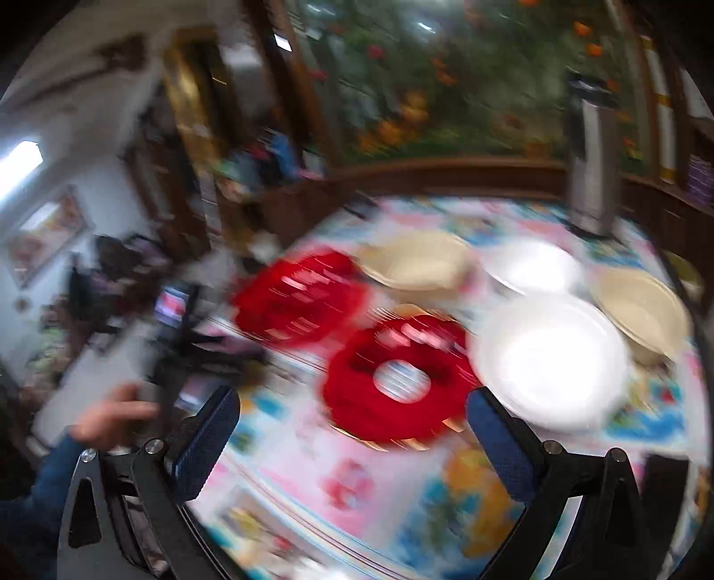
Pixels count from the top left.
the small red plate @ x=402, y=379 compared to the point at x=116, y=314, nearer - the small red plate @ x=402, y=379
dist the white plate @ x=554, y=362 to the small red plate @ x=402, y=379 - 16.2 centimetres
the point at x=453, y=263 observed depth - 40.7 centimetres
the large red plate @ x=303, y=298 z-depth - 42.1 centimetres
